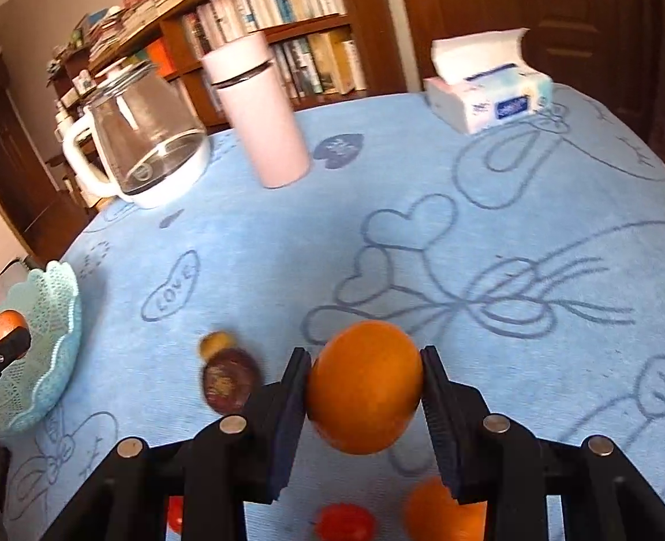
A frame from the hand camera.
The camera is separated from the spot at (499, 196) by twenty-six centimetres.
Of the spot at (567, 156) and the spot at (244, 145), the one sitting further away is the spot at (244, 145).
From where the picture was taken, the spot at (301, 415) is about ten centimetres away.
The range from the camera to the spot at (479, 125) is thirty-three centimetres.
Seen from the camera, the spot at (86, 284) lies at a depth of thirty-six centimetres.
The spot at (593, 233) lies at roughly twenty-one centimetres from the camera.
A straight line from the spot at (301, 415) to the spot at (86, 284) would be thirty-nine centimetres long.
